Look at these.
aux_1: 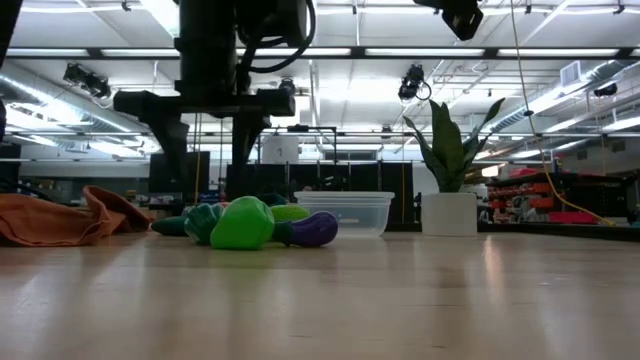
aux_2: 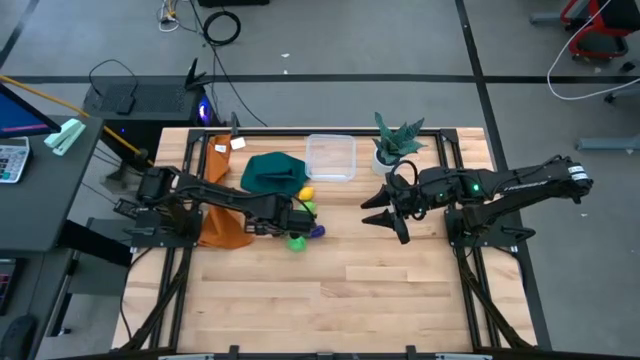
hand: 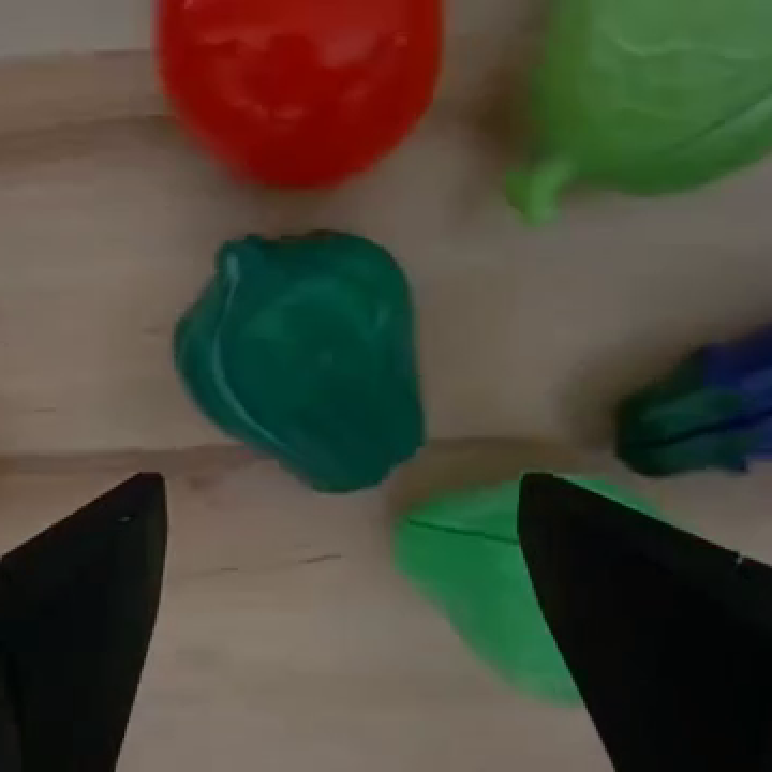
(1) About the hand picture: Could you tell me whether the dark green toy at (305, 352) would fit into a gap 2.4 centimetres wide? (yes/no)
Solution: No.
